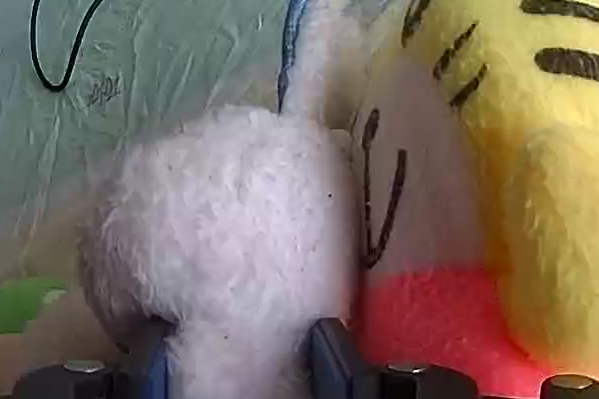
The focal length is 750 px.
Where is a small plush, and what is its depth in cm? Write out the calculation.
Location: (224, 227)
Edge pixels: (83, 235), (354, 236)
Size in the image = sqrt((354 - 83)^2 + (236 - 235)^2) = 271 px
Actual size: about 5.4 cm
Distance from the camera = focal length * actual size / size in the image = 750 * 5.4 / 271 = 14.9 cm
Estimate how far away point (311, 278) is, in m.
0.137
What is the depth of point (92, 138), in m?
0.431
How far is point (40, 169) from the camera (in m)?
0.457
